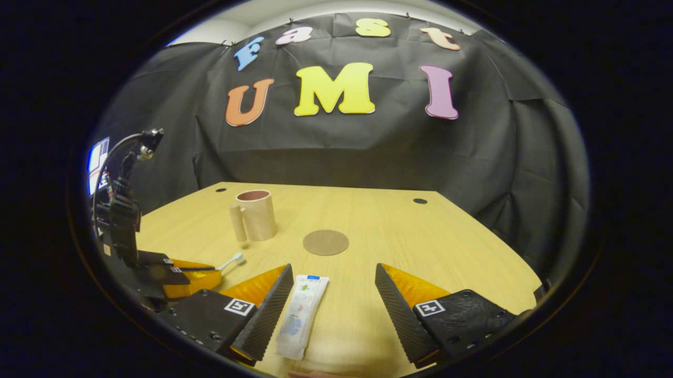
[request] Length of the straight line joining the spot at pixel [298, 217] and the cup at pixel [256, 214]?
[reply] about 0.154 meters
[request] Compute the depth of the tabletop at pixel [420, 246] in camera coordinates.
[reply] about 0.307 meters
[request] Do you think the spot at pixel [328, 168] or the cup at pixel [256, 214] is closer to the camera?
[reply] the cup at pixel [256, 214]
[request] Need depth of the spot at pixel [397, 221] from the camera.
[reply] about 0.422 meters
[request] What depth would a depth sensor at the camera report for the spot at pixel [415, 139]?
[reply] about 0.597 meters
